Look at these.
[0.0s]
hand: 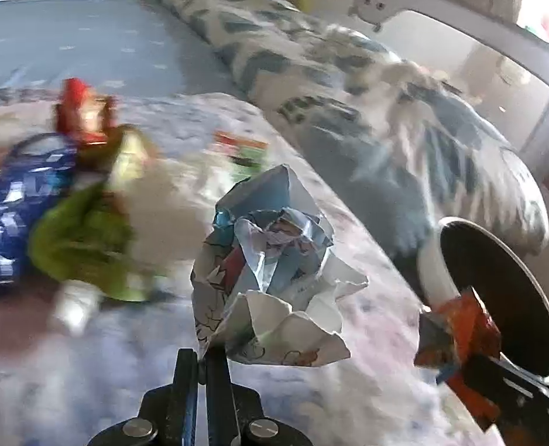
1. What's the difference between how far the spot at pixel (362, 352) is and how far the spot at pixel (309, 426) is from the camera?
My estimate is 0.05 meters.
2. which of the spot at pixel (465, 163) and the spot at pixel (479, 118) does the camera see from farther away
That's the spot at pixel (479, 118).
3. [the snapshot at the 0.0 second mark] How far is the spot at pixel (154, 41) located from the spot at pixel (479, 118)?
Approximately 0.83 meters.
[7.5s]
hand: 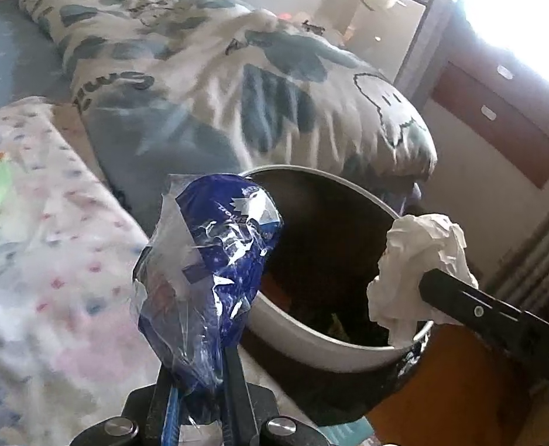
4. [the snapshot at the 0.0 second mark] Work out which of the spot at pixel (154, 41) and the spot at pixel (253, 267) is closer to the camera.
The spot at pixel (253, 267), I think.
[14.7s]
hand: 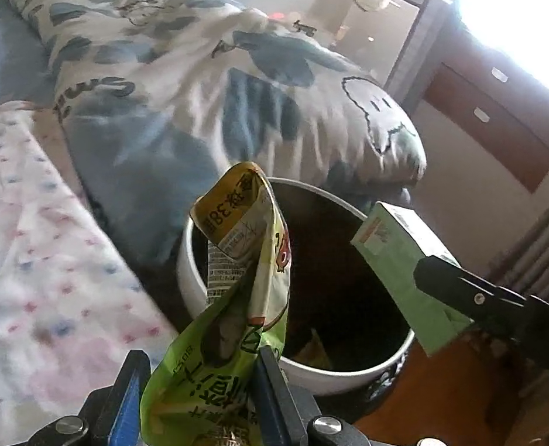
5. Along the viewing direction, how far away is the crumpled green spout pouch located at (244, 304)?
Around 0.12 meters.
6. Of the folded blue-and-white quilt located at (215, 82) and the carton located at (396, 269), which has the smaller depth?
Should be the carton.
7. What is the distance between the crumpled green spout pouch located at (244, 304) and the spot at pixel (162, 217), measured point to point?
Approximately 0.23 meters.
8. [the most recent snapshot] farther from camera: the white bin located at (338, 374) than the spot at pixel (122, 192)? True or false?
False.
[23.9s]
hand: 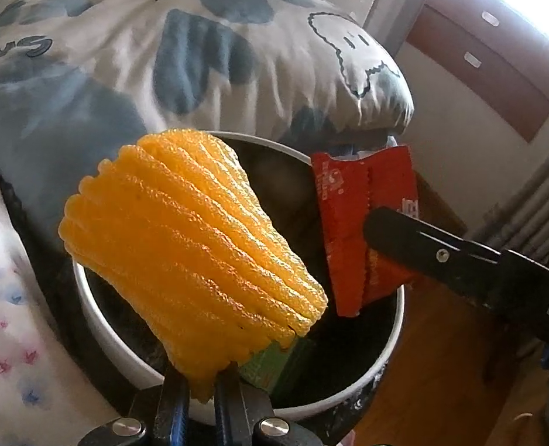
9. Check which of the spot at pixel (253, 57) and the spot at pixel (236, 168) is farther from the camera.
The spot at pixel (253, 57) is more distant.
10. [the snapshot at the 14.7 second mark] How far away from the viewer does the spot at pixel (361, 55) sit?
0.87 meters from the camera.
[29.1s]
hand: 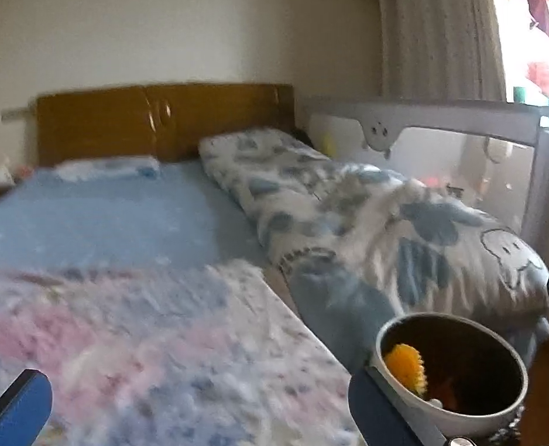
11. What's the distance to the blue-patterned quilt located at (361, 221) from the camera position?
It's roughly 0.76 meters from the lens.
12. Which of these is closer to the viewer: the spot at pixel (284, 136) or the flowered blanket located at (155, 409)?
Should be the flowered blanket located at (155, 409).
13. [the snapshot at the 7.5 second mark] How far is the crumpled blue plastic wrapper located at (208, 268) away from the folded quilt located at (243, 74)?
Straight line: 0.41 meters.
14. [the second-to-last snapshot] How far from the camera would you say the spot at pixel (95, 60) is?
I'd estimate 0.28 meters.
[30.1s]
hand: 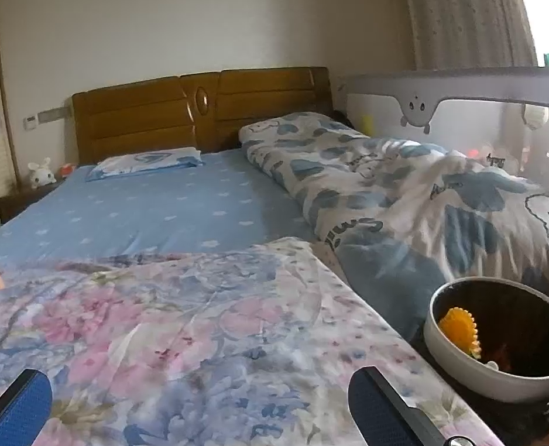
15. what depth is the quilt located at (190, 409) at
It's 0.26 meters away.
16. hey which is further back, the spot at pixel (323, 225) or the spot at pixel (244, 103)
The spot at pixel (244, 103) is the more distant one.
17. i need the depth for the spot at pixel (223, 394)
The spot at pixel (223, 394) sits about 0.28 meters away.
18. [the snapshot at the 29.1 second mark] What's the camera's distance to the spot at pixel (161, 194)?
1.52 meters from the camera.
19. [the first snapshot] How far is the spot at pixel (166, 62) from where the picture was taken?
Around 0.75 meters.
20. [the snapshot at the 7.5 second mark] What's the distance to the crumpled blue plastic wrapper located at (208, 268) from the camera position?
Around 0.11 meters.
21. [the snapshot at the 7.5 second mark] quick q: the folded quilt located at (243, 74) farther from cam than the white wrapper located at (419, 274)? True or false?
True.
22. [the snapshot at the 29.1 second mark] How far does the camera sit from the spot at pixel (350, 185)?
Somewhere near 1.16 meters.
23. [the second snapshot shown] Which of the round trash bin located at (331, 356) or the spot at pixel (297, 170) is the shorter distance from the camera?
The round trash bin located at (331, 356) sits closer.
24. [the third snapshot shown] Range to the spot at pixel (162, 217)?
Around 0.33 meters.
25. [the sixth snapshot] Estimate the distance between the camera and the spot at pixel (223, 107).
Roughly 2.33 meters.
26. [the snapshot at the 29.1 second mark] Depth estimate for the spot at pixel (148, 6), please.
The camera is 2.09 meters from the spot at pixel (148, 6).
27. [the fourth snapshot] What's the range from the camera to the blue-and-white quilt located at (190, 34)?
I'd say 0.34 meters.
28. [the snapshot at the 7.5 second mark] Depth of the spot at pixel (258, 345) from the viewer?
0.22 meters.
